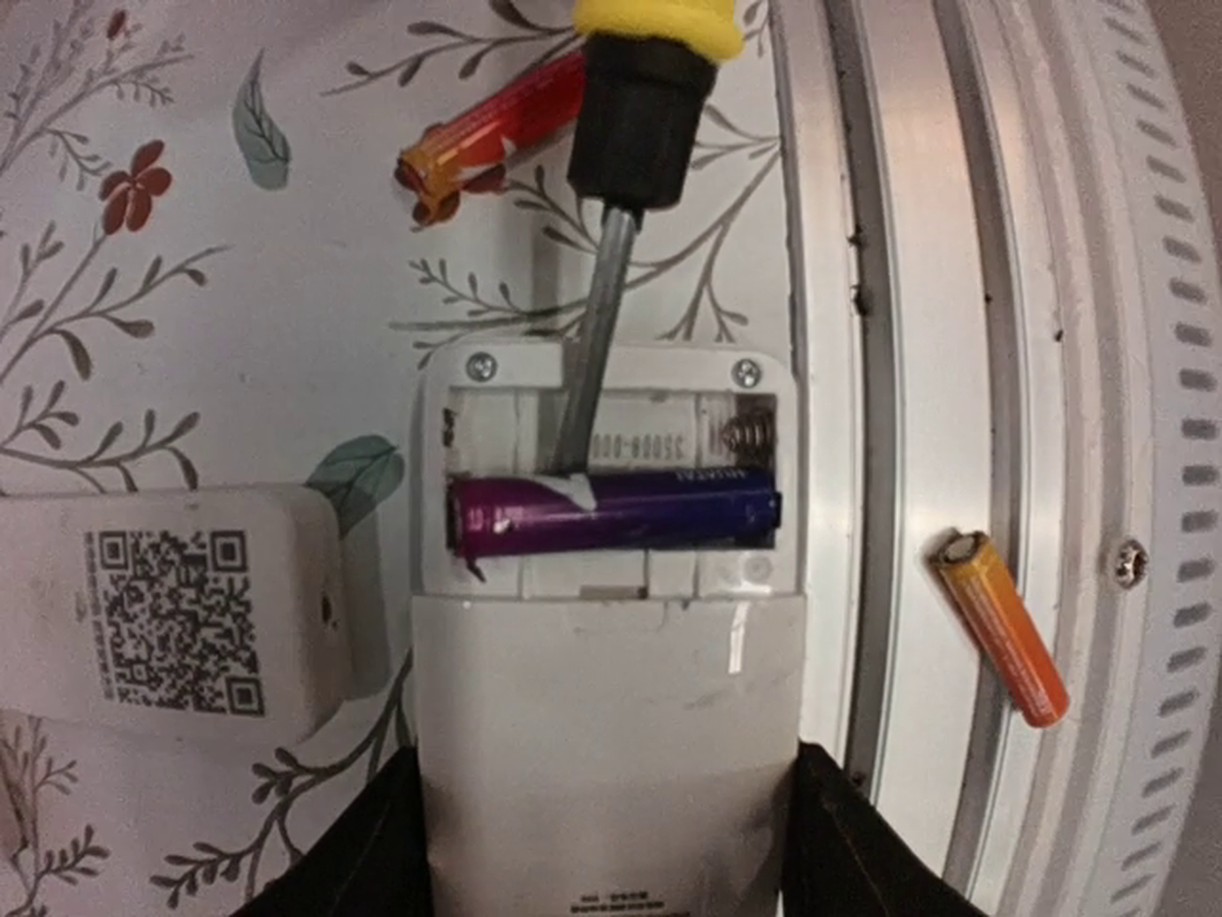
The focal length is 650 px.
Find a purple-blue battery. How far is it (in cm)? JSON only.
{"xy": [503, 516], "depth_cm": 8.2}
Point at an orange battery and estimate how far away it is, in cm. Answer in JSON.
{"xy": [969, 564], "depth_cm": 9.5}
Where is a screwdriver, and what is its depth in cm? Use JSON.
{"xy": [655, 52], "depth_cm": 5.8}
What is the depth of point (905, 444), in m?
0.104
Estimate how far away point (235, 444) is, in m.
0.095
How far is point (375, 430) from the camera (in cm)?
9.7
